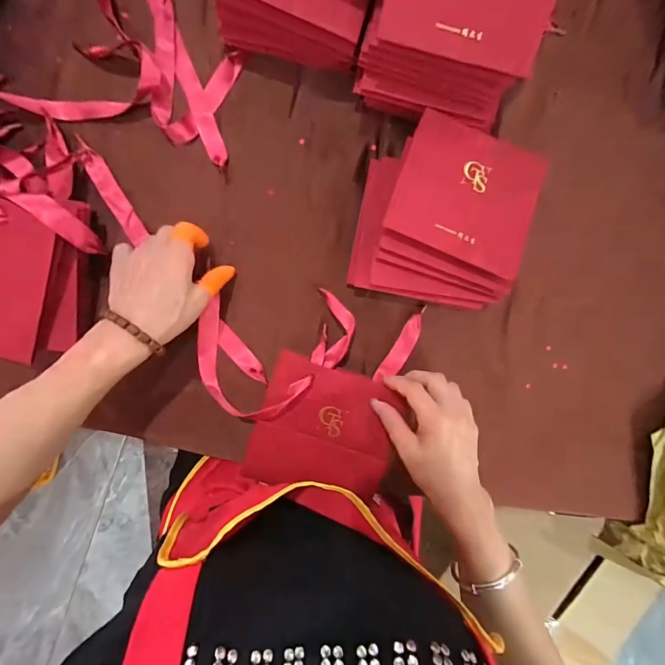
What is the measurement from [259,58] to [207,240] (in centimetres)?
19.7

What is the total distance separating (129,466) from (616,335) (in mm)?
992

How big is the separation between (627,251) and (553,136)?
18.3 centimetres

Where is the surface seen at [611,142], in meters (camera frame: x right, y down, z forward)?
(0.342, -0.233, 0.433)

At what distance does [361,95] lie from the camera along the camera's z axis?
359 millimetres

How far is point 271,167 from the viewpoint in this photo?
1.230 feet

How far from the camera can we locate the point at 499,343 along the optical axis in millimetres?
403

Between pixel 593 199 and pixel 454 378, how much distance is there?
0.273 meters

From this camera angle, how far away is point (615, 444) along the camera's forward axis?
400mm

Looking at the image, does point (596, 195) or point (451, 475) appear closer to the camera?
point (451, 475)

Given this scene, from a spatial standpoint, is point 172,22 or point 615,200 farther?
point 615,200

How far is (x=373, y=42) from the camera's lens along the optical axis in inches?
12.49

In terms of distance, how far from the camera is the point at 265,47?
13.95 inches

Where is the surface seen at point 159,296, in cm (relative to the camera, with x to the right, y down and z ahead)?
(-14.2, -2.9, 28.9)

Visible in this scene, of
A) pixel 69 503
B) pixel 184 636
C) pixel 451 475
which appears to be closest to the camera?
pixel 184 636

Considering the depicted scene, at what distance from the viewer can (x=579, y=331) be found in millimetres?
395

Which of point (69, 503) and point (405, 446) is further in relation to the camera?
point (69, 503)

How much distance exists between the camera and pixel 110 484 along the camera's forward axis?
85.8 cm

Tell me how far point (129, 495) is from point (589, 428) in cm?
96.0

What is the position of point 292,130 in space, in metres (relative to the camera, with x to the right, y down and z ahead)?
(-0.042, -0.215, 0.377)

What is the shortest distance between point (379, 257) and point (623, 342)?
295mm

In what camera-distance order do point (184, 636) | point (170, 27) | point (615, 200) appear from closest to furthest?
point (184, 636) → point (170, 27) → point (615, 200)

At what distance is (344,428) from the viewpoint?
1.164 ft
